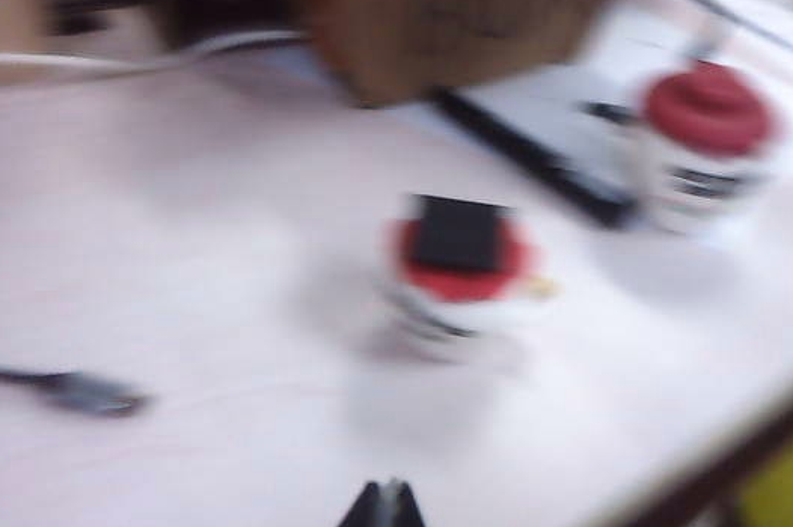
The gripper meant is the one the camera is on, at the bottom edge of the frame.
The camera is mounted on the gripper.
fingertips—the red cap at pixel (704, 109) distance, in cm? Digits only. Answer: 24.1
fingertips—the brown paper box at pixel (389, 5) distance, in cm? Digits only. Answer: 30.2
